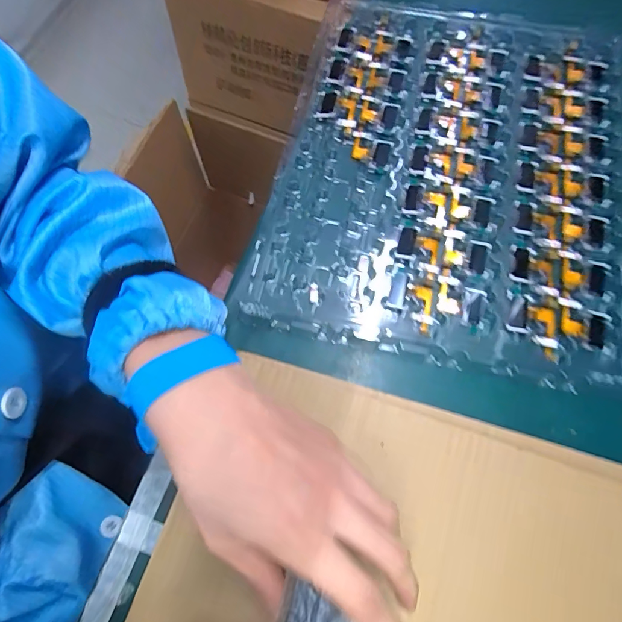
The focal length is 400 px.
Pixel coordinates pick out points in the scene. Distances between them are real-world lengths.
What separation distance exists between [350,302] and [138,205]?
0.17 m

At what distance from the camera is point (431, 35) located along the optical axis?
1.453 feet

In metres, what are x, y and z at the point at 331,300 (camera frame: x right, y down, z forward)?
(0.016, -0.007, 0.328)

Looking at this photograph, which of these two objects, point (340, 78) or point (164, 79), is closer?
point (340, 78)

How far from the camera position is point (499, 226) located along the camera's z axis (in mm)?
355

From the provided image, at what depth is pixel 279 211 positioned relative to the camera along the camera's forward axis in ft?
1.17

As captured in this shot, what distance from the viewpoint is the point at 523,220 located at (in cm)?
36.1

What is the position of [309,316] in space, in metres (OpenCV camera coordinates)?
(-0.002, 0.005, 0.312)

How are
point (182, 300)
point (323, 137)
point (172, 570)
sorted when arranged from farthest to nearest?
1. point (323, 137)
2. point (172, 570)
3. point (182, 300)

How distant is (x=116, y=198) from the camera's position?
26.8 centimetres

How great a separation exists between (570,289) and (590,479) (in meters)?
0.15

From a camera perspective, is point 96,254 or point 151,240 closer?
point 96,254

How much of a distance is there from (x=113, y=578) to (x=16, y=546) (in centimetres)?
12.1

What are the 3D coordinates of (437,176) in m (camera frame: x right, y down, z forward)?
(0.111, -0.117, 0.374)

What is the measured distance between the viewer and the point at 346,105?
404 millimetres

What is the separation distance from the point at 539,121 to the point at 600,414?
0.896 feet

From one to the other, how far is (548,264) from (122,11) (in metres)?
0.96

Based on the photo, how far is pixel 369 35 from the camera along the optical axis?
44.5 cm

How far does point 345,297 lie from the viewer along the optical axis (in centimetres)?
33.0

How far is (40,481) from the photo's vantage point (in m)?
0.32

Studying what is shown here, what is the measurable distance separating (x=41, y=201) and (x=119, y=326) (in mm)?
118

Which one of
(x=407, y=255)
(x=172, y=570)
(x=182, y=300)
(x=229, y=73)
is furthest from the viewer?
(x=229, y=73)

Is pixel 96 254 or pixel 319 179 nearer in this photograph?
pixel 96 254
